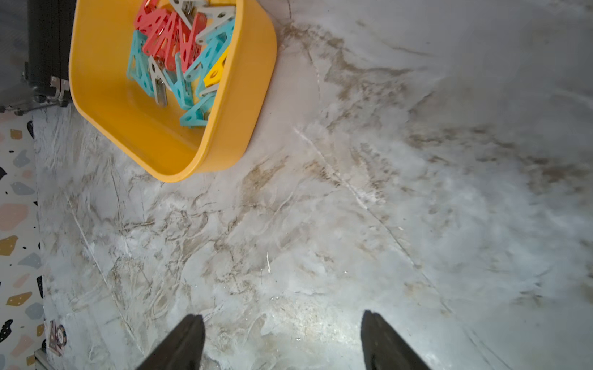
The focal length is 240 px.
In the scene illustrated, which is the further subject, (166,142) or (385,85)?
(166,142)

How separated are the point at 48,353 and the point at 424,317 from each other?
2.542 feet

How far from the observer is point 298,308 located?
0.216 meters

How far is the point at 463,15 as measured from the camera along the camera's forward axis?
156mm

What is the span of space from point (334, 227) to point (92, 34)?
1.078 ft

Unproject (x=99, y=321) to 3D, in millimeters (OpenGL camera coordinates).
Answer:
(-332, -215, -390)

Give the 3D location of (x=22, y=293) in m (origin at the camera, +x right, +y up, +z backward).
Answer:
(-0.644, -0.238, -0.534)

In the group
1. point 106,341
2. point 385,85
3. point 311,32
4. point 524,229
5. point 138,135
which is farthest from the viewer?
point 106,341

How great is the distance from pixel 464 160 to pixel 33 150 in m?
0.818

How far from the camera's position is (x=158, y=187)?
304mm

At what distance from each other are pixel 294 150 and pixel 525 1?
0.528ft

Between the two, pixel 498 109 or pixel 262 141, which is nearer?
pixel 498 109

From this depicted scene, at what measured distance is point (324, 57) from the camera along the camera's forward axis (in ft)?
0.648

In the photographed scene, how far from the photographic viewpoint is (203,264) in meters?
0.270

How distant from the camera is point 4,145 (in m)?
0.497

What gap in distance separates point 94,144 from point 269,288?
0.370 m

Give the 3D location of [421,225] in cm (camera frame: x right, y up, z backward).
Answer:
(8.4, -2.6, -17.0)

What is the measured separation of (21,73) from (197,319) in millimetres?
500

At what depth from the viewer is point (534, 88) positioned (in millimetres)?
142

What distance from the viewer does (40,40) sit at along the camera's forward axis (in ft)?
1.087

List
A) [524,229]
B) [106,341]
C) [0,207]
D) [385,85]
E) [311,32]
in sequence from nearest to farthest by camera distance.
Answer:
[524,229] < [385,85] < [311,32] < [106,341] < [0,207]

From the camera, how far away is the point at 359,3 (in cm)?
18.4

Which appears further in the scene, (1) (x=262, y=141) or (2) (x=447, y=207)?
(1) (x=262, y=141)
